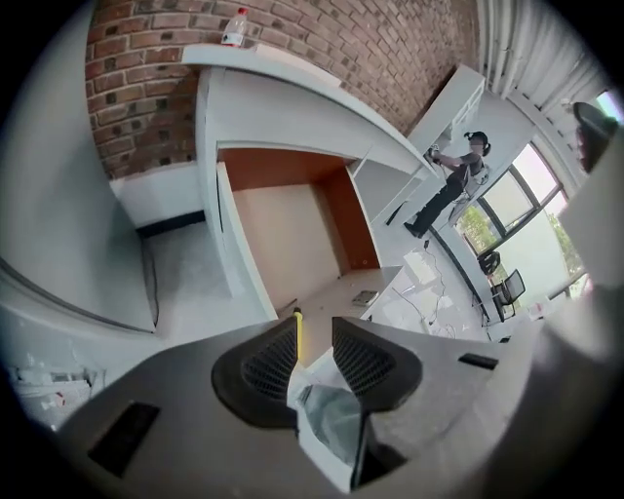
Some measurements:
- what depth is the surface at (x=234, y=317) at
Use centimeters.
- 56.4 cm, roughly.
- Compute the depth of the surface at (x=342, y=315) in camera coordinates. Use centimeters.
- 21.9 cm.
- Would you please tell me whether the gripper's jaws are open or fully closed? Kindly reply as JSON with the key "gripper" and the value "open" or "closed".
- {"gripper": "open"}
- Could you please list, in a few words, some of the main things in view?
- Bottle, brick wall, person, chair, windows, gripper
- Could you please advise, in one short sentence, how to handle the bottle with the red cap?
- Grip it gently around the middle and keep it upright.
